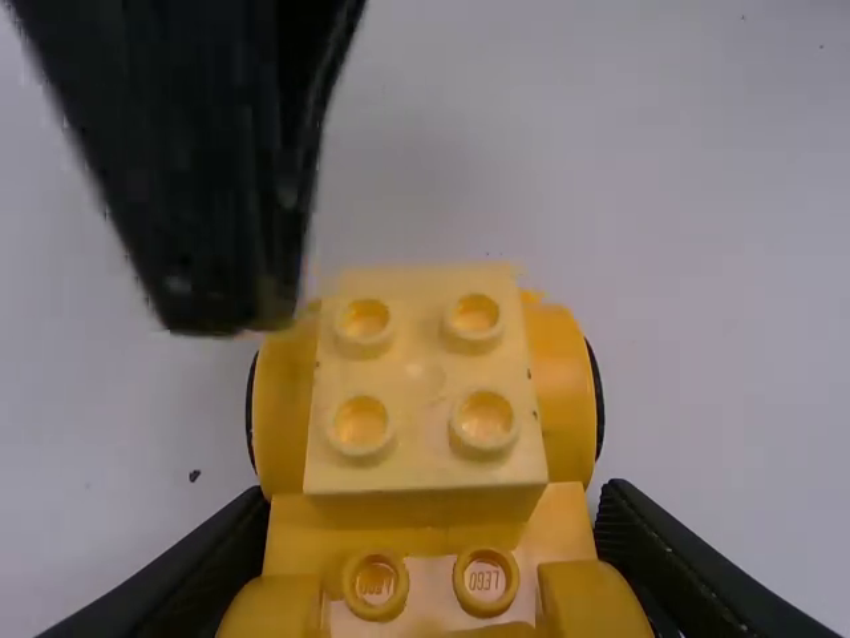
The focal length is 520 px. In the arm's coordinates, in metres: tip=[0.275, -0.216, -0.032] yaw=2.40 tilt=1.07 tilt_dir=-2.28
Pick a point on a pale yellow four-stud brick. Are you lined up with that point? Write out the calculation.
Pale yellow four-stud brick: pixel (425, 390)
Going straight down, the gripper lands at: (439, 512)
Gap right in the picture: about 0.000 m
Gap up in the picture: about 0.008 m
Picture right, in the arm's axes = (cos(yaw), sin(yaw)) = (cos(2.40), sin(2.40)) = (-0.737, 0.675)
Picture up, in the arm's axes = (-sin(yaw), cos(yaw)) = (-0.675, -0.737)
Move = gap right * picture right + gap up * picture up = 0.000 * (-0.737, 0.675) + 0.008 * (-0.675, -0.737) = (-0.005, -0.006) m
Goal = tip + move = (0.275, -0.216) + (-0.005, -0.006) = (0.270, -0.222) m
Distance to move = sqrt((-0.005)^2 + (-0.006)^2) = 0.008 m
Lined up (within 0.02 m)? 0.008 < 0.02, so yes
